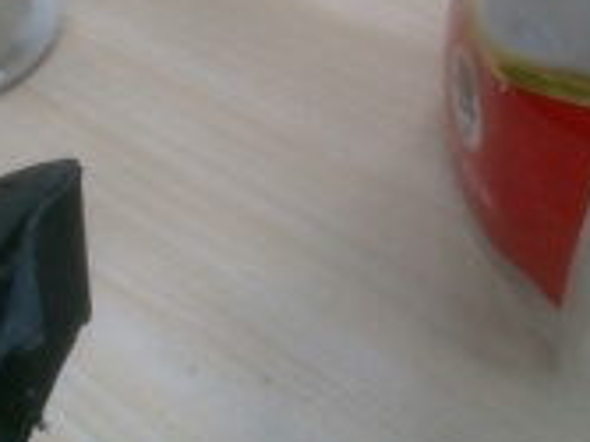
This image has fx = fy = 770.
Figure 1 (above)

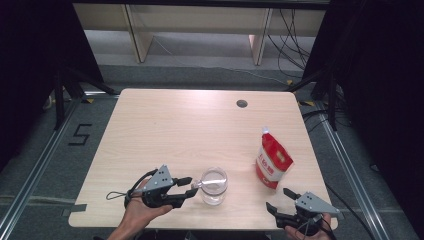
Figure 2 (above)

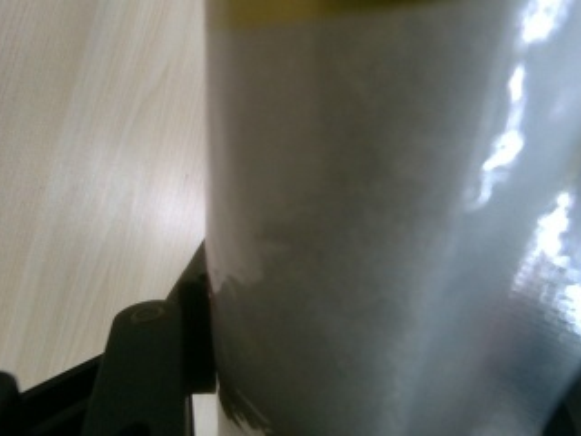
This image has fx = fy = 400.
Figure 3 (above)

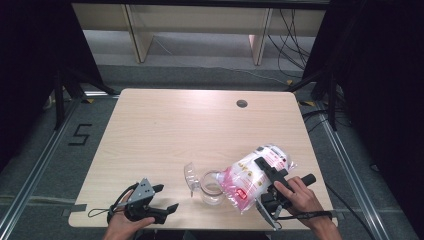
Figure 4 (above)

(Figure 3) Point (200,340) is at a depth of 77 mm.
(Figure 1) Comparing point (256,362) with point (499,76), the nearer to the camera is point (499,76).
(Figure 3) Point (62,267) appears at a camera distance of 209 mm.
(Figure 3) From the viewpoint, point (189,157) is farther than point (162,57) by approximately 62 mm.
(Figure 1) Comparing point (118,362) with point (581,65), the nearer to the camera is point (581,65).
